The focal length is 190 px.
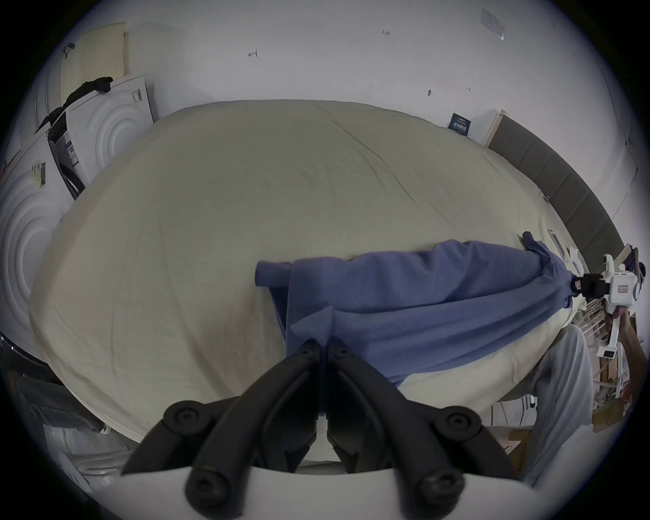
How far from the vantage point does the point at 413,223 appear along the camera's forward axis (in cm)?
23.4

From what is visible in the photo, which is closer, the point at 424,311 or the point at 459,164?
the point at 424,311

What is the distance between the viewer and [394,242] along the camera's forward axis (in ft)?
0.69

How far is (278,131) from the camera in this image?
1.201 ft

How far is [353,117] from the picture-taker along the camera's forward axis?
511 millimetres

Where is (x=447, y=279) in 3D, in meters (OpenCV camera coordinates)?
(0.119, 0.018, 0.163)

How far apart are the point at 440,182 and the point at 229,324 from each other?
41.2 cm

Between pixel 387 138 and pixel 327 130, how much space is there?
15.6cm

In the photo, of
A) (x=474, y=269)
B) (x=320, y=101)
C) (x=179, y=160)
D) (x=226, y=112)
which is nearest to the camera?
(x=474, y=269)

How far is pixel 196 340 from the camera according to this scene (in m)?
0.13

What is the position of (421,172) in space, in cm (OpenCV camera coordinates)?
(19.4, -17.8, 32.8)

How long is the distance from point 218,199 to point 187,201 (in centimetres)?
5.4

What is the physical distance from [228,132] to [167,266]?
38.7 centimetres

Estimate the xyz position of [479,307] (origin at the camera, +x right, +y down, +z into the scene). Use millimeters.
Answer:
(153, 47, 147)

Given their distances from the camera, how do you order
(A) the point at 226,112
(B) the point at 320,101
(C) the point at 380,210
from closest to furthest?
(C) the point at 380,210 < (A) the point at 226,112 < (B) the point at 320,101

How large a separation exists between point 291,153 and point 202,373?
0.34 m

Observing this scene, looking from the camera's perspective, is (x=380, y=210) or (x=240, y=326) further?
(x=380, y=210)

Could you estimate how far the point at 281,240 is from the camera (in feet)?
0.64

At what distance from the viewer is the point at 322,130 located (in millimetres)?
390

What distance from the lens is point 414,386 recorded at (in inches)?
5.12

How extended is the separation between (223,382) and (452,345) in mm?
192

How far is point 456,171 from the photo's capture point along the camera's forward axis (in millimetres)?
382

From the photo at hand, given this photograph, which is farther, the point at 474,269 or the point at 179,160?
the point at 179,160
